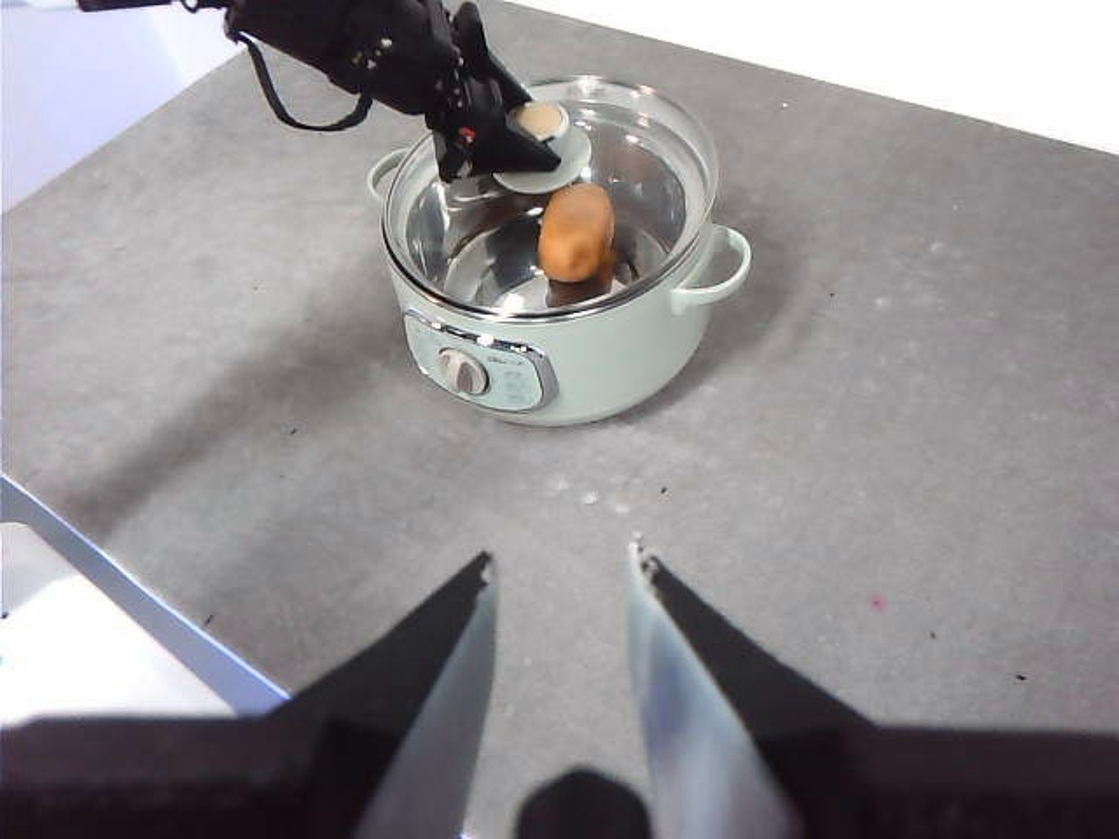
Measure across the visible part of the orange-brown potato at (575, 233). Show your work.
Actual span ≈ 5.3 cm
Endpoints: (541, 233), (611, 233)
Apparent span = 611 - 541 = 70 px
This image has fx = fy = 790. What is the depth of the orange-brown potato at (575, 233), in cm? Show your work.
Depth = focal length * actual span / apparent span = 790 * 5.3 / 70 = 59.8 cm
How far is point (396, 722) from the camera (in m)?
0.077
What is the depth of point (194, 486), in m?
0.607
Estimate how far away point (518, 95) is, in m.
0.520
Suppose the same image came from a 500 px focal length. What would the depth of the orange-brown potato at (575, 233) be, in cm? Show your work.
Depth = focal length * actual span / apparent span = 500 * 5.3 / 70 = 37.9 cm
